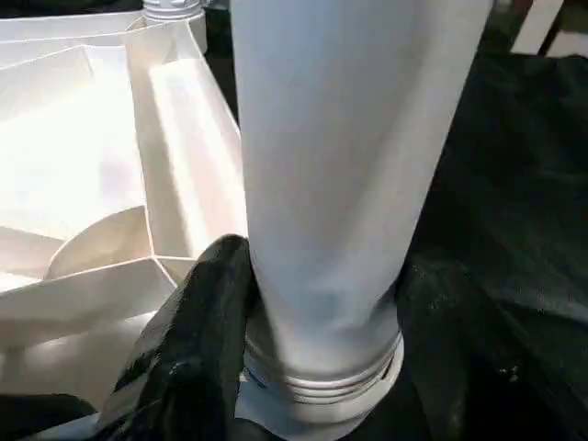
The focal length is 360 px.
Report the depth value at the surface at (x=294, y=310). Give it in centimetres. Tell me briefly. It's roughly 7.8 cm from the lens.
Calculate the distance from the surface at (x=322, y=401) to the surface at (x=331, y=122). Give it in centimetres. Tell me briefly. Around 7.5 cm, point to point.
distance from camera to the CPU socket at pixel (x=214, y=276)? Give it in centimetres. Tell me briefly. I don't see any CPU socket in this image.
